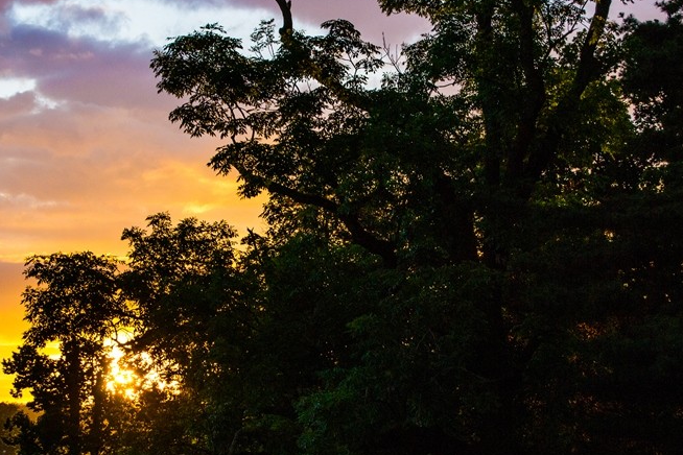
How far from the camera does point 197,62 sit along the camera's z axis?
59.8 feet

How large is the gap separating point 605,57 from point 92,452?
25157 millimetres

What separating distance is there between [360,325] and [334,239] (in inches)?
210

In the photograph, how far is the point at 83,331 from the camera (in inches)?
1272

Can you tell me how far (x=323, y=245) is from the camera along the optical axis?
733 inches

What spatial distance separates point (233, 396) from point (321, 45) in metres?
8.78

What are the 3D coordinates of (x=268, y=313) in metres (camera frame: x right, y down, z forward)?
(-1.71, 2.03, 18.67)

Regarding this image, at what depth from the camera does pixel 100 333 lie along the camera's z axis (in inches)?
1263

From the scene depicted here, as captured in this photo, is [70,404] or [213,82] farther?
[70,404]

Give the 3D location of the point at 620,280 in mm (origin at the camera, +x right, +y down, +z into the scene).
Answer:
(4678, 885, 13386)

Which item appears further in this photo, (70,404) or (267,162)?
(70,404)

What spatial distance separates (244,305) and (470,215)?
6.05 meters

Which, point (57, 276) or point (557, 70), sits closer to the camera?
point (557, 70)

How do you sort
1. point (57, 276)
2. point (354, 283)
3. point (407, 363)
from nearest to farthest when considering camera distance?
point (407, 363)
point (354, 283)
point (57, 276)

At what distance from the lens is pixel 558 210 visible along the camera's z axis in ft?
46.2

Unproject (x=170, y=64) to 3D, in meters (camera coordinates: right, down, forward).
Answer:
(-3.91, -3.73, 18.16)

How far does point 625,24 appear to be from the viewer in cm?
1739

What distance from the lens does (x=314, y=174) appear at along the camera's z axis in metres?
18.3

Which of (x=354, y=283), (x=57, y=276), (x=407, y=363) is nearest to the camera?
(x=407, y=363)

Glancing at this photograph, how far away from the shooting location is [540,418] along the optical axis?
53.1 ft

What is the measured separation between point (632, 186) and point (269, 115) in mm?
8736

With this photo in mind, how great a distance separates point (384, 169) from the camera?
51.2 feet

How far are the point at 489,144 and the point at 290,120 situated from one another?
4608 millimetres
